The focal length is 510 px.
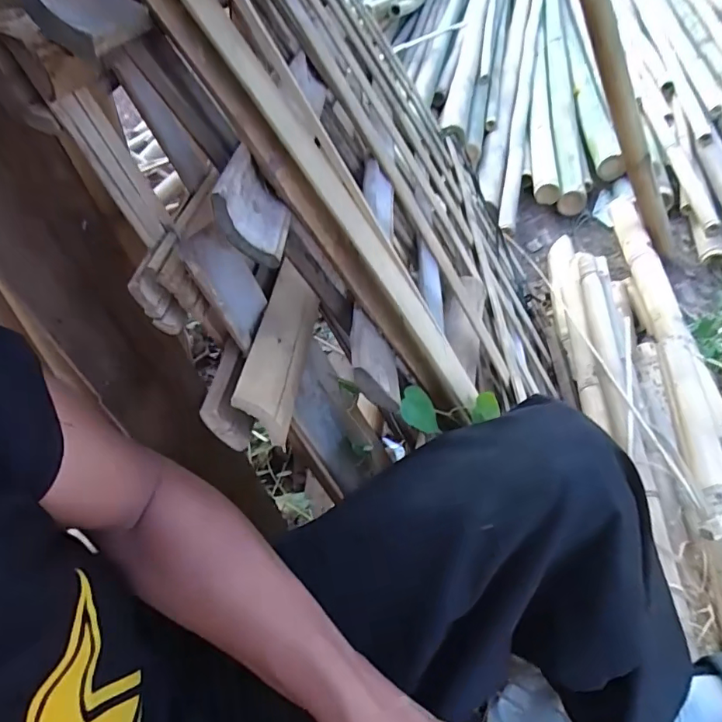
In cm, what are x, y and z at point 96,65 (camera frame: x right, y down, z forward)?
(-16.1, -17.9, 31.0)

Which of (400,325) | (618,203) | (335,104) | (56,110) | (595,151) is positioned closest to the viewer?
(56,110)

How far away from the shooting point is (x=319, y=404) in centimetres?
43.2

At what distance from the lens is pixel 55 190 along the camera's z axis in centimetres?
39.8

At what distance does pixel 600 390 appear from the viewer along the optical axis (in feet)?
3.071

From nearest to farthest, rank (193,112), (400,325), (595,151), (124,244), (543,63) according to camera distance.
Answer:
(193,112), (400,325), (124,244), (595,151), (543,63)

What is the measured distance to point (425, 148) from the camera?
37.59 inches

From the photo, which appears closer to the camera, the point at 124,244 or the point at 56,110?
the point at 56,110

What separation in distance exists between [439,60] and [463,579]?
2378mm

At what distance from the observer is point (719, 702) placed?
0.512m

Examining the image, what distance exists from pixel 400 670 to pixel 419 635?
2.4cm

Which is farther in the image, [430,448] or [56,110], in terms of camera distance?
[430,448]

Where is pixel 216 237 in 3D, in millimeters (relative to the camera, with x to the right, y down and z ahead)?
(-100, -86, 355)

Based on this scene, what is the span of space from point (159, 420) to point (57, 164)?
25.2 cm

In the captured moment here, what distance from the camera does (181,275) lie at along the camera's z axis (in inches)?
13.06

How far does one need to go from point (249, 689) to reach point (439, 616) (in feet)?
0.601

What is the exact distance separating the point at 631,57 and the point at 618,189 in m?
0.994

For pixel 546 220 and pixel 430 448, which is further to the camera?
pixel 546 220

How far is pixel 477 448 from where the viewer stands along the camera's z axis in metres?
0.340

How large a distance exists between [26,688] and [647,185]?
151.0 centimetres

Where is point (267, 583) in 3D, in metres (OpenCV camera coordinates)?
(-0.055, 0.131, 0.300)

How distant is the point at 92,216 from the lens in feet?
1.406

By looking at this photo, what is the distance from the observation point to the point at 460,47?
2.251m
